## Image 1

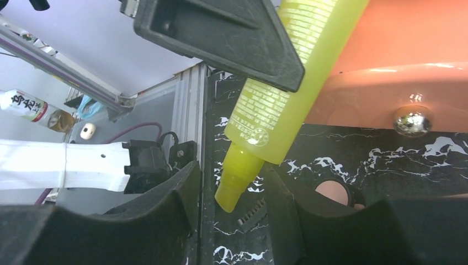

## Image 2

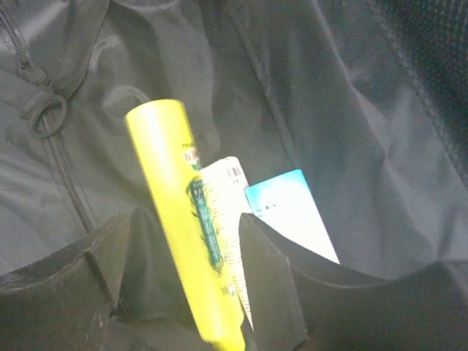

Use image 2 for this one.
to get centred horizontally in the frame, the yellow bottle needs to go right.
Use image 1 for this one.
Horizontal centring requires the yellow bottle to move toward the left.
